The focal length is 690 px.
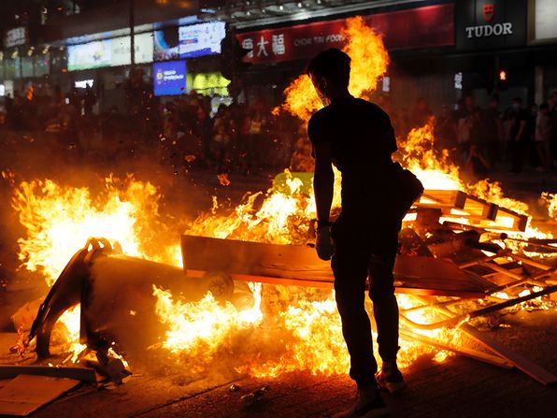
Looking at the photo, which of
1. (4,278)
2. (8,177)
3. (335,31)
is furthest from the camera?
(335,31)

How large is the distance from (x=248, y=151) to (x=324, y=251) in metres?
15.9

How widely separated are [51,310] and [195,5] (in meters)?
31.2

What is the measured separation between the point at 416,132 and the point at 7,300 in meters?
6.82

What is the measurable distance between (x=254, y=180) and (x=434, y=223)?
12.2m

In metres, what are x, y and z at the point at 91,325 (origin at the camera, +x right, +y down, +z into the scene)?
(-1.34, 0.84, 4.94)

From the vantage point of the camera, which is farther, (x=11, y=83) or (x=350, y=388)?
(x=11, y=83)

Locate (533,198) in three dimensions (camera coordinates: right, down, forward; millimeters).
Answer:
(4996, -202, 13560)

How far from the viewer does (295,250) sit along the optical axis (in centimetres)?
540

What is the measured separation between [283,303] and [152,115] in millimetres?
22020

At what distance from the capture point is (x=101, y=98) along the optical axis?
42.1 metres

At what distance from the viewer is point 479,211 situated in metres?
6.61

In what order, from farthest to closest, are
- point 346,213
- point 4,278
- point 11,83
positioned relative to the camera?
point 11,83 > point 4,278 > point 346,213

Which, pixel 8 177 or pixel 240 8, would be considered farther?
pixel 240 8

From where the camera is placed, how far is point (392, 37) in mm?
24032

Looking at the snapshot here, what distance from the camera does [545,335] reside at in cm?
519

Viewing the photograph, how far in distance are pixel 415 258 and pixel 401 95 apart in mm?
19971

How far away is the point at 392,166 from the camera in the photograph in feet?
13.1

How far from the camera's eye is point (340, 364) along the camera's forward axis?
4.51 meters

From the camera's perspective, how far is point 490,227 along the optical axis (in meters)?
6.65

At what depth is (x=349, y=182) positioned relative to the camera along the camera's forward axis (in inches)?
152

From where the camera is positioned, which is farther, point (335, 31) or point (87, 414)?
point (335, 31)

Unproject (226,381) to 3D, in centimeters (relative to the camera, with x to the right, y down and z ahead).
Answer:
(-33, 109, 434)
